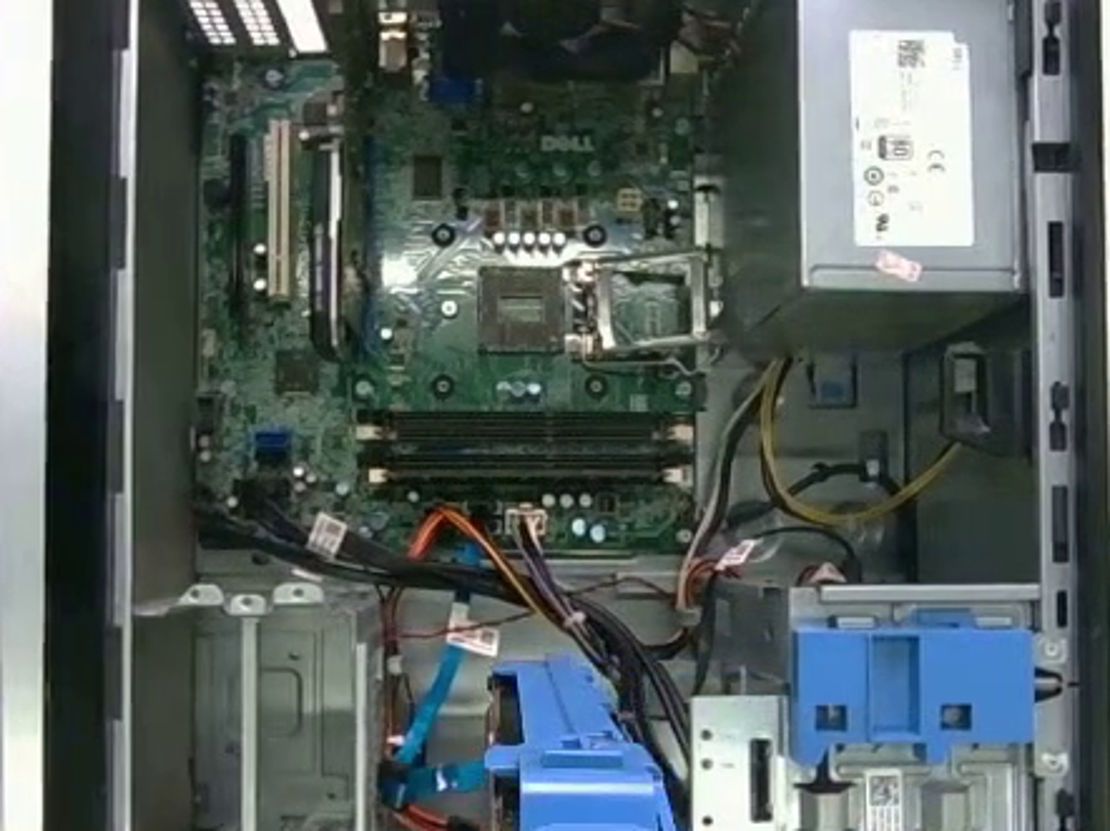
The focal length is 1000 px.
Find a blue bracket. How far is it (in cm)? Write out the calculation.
Position in the image: (932, 684)
Edges: (793, 689), (1034, 684)
Size in pixels = √((1034 − 793)² + (689 − 684)²) = 241 px
True size ≈ 8.3 cm
Depth = focal length × true size ÷ size in pixels = 1000 × 8.3 ÷ 241 = 34.4 cm
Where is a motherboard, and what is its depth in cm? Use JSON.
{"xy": [488, 345], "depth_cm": 48.6}
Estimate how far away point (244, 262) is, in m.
0.484
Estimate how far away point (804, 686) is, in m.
0.334
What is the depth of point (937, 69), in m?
0.352
